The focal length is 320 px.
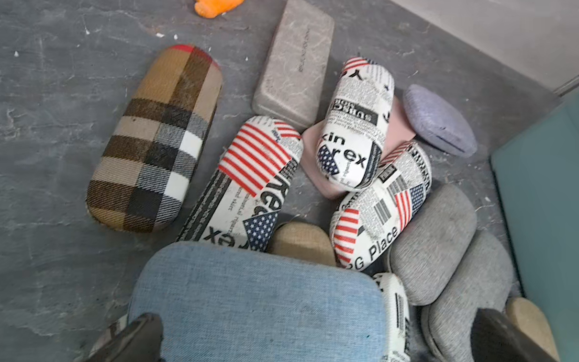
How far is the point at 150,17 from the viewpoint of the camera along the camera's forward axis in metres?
0.329

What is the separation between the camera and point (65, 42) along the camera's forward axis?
28.5 cm

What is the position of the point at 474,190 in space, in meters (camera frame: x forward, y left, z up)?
(0.426, -0.258, -0.012)

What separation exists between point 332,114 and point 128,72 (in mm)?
187

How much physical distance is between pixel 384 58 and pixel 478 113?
0.650ft

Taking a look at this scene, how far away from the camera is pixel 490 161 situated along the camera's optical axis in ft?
1.538

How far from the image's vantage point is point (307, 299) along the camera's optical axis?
0.663 feet

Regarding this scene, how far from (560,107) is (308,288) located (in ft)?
1.299

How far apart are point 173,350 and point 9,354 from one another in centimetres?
10.1

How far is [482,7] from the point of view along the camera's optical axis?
0.581m

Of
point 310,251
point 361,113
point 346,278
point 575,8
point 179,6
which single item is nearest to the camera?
point 346,278

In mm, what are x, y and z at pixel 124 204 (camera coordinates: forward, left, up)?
(223, 107, -13)

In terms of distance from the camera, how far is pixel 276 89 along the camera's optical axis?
312mm

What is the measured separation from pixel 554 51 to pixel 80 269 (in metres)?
0.904

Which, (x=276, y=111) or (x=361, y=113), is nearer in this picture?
(x=361, y=113)

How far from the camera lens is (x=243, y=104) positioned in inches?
13.07

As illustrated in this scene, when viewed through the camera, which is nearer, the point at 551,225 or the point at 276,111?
the point at 276,111

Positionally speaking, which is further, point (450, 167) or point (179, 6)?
point (450, 167)

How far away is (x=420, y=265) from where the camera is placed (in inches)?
11.59

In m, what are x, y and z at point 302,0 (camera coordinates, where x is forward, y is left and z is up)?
(0.382, -0.017, 0.209)

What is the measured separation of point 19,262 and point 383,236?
0.263 metres

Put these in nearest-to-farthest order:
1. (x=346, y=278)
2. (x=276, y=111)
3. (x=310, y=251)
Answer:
(x=346, y=278), (x=310, y=251), (x=276, y=111)

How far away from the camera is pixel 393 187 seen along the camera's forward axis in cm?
30.8
